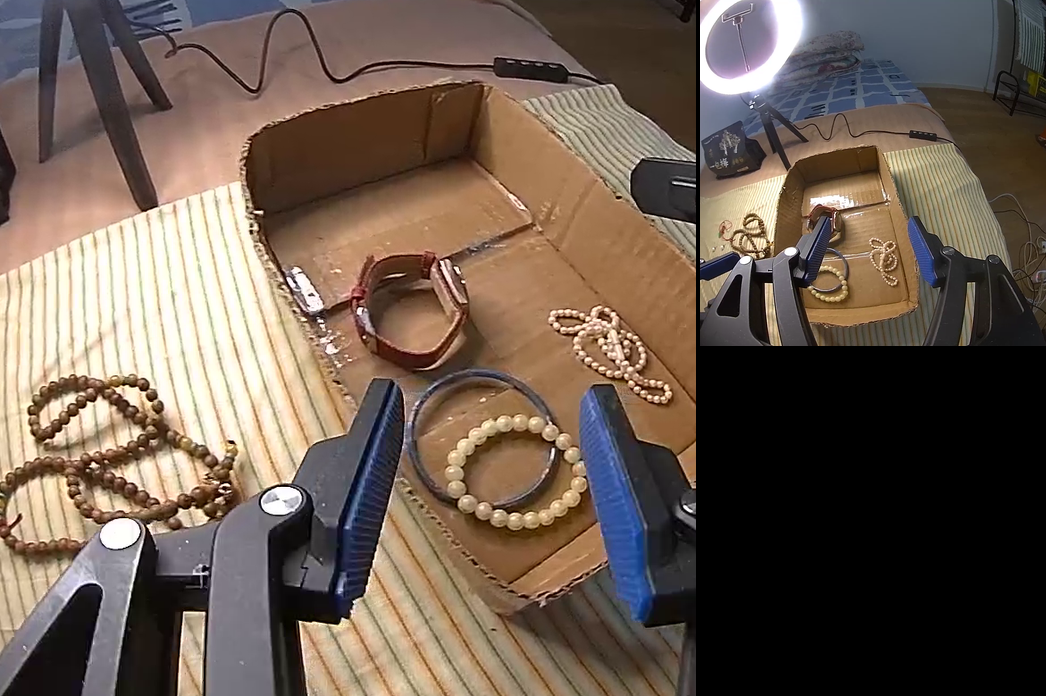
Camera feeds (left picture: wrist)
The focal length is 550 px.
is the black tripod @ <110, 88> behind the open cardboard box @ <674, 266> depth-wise Yes.
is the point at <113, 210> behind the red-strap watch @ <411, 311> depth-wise Yes.
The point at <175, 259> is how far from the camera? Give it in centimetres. 31.3 centimetres.
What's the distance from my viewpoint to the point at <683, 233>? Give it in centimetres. 32.1 centimetres.
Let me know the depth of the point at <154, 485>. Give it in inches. 9.6 inches.
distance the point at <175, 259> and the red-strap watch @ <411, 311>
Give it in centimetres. 14.2 centimetres.
